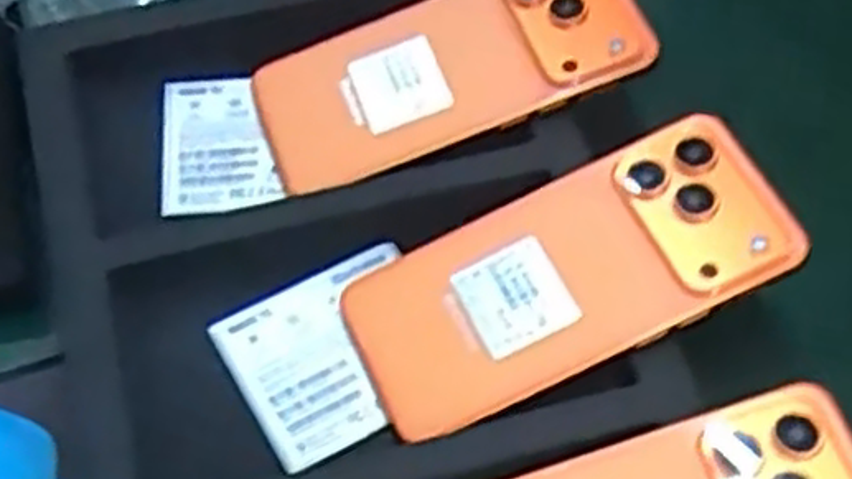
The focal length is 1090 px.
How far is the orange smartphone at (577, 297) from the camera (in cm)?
41.5
